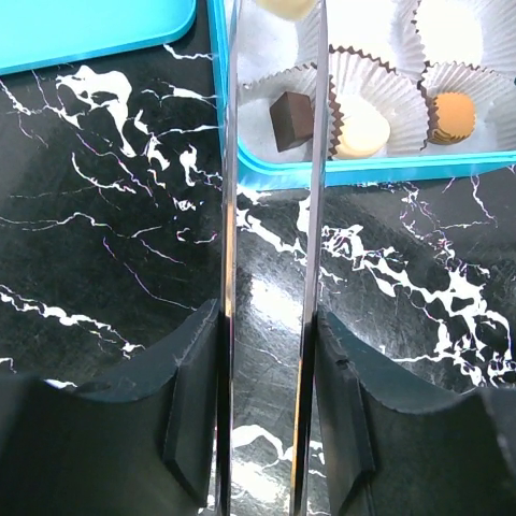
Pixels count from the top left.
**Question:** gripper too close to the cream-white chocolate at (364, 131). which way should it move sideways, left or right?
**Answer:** left

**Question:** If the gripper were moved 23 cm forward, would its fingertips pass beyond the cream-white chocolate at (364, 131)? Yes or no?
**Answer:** yes

